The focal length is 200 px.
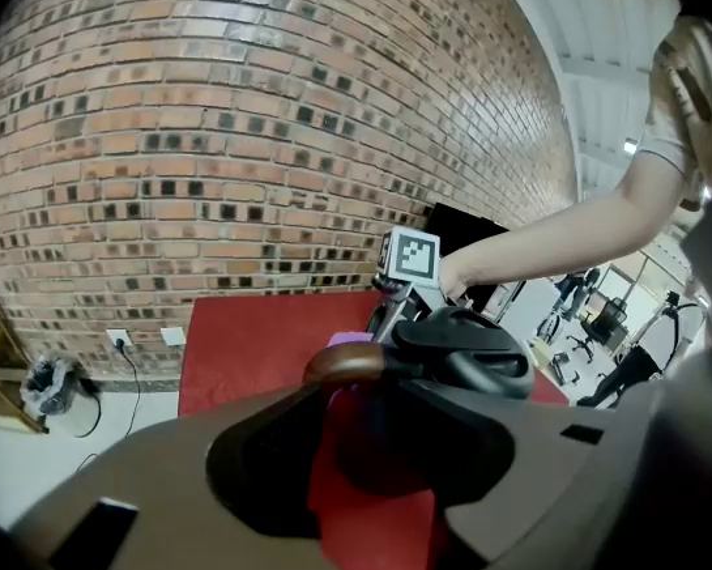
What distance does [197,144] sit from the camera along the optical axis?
351mm

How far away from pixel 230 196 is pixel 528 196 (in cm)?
207.0

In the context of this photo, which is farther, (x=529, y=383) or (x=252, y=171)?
(x=252, y=171)

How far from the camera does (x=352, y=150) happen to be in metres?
0.547

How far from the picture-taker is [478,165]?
820 mm

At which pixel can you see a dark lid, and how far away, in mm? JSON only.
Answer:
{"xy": [463, 349], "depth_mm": 103}

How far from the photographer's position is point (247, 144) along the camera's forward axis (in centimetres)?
41.3

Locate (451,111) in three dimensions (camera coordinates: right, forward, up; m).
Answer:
(0.385, 0.587, 0.698)

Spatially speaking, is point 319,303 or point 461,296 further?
point 319,303

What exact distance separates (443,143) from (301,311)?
2.750 feet

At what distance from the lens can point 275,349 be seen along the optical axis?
0.319 m

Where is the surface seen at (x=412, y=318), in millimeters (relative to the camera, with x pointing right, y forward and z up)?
(72, 245, -43)

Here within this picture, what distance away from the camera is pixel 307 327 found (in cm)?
38.9

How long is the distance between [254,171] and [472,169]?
0.973m

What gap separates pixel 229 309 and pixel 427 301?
37.0 centimetres

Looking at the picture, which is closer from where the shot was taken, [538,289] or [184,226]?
[184,226]

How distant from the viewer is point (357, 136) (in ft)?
1.725

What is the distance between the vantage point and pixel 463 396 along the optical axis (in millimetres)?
67
